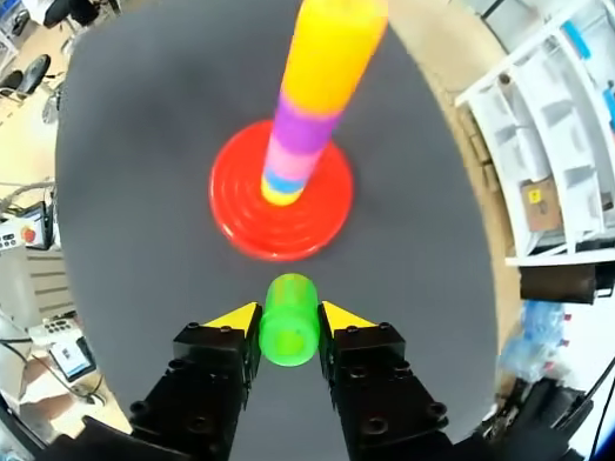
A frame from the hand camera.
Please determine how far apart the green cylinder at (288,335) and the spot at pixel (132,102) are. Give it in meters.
0.397 meters

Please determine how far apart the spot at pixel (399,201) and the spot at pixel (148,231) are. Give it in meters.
0.341 meters

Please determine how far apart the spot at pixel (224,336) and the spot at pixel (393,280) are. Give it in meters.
0.286 meters

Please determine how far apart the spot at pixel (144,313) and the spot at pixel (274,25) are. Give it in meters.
0.501 meters

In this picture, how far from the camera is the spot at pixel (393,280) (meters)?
0.324 meters

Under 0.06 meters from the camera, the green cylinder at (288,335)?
no

